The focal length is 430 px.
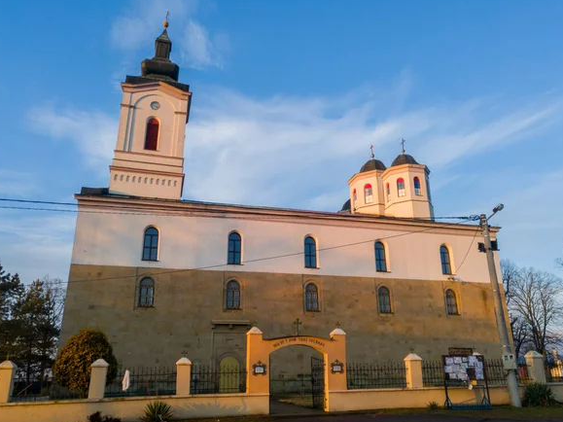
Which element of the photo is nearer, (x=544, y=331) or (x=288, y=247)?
(x=288, y=247)

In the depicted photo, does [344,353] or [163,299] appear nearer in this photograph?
[344,353]

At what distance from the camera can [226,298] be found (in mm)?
24313

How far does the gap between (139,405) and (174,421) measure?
1.24 metres

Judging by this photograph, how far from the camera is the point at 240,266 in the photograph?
25181mm

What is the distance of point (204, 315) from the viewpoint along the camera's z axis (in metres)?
23.6

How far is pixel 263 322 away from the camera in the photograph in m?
24.5

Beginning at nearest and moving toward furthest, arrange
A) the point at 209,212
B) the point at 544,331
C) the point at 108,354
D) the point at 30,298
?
the point at 108,354 < the point at 209,212 < the point at 30,298 < the point at 544,331

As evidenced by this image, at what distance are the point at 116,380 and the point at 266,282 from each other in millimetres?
9378

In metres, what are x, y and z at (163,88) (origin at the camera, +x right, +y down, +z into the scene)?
(-7.91, -8.20, 28.93)

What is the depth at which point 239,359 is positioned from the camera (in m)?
23.5

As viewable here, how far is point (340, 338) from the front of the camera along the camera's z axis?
16888mm

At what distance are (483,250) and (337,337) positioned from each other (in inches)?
309

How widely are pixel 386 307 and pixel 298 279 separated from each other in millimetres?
6074

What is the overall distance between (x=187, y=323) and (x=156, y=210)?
6.60 metres

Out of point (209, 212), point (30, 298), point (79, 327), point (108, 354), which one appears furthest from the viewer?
point (30, 298)

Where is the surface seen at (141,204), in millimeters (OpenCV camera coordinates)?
(-7965, -355, 24469)

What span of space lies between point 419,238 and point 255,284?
12.0m

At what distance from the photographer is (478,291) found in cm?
2946

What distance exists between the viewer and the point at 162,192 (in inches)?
1052

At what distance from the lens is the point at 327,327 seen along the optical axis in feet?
83.8

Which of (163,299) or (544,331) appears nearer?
(163,299)

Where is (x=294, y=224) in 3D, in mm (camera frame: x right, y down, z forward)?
(792, 830, 27131)
